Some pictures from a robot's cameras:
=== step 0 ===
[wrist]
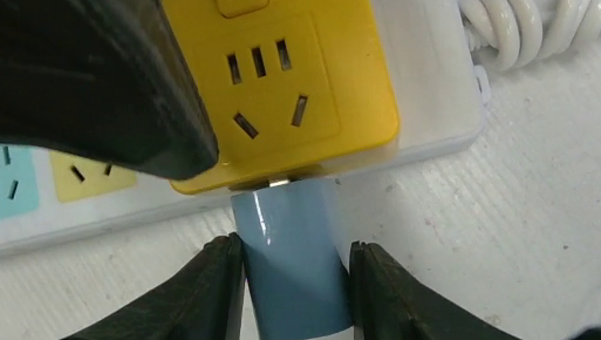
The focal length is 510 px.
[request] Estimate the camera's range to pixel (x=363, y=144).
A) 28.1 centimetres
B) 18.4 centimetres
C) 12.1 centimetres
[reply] C) 12.1 centimetres
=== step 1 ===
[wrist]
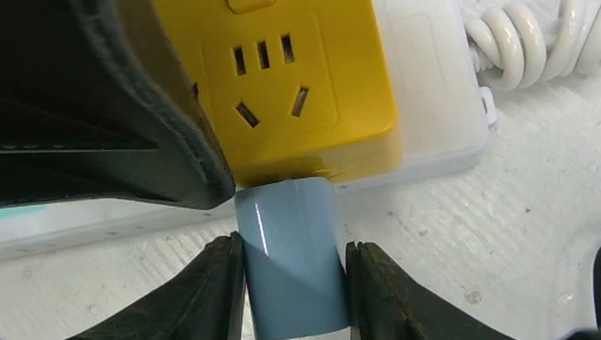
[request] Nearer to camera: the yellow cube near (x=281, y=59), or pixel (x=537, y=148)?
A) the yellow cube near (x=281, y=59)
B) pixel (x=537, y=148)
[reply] A) the yellow cube near (x=281, y=59)
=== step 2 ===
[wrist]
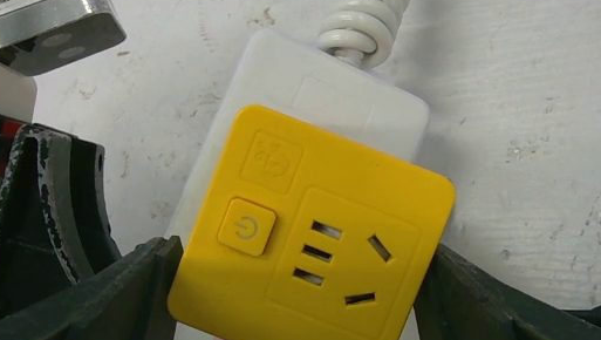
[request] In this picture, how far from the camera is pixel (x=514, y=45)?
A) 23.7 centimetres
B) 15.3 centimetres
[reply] A) 23.7 centimetres
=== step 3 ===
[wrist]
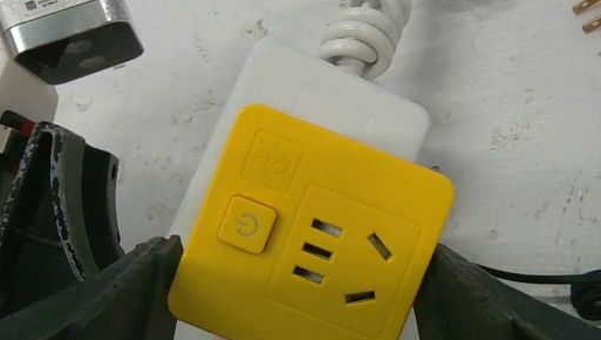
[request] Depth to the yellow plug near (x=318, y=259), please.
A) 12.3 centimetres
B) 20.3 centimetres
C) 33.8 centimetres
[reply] A) 12.3 centimetres
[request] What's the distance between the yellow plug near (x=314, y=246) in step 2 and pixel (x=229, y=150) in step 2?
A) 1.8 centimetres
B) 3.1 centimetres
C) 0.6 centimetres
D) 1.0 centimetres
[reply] B) 3.1 centimetres
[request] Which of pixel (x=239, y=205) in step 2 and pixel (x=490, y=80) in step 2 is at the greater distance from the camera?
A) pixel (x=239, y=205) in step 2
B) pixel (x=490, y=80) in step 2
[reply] B) pixel (x=490, y=80) in step 2
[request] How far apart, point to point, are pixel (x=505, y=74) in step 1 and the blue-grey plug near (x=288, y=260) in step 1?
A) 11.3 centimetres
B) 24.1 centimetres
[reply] A) 11.3 centimetres
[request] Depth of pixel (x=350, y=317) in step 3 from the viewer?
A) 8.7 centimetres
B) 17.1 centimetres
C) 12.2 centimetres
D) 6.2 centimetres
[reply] C) 12.2 centimetres
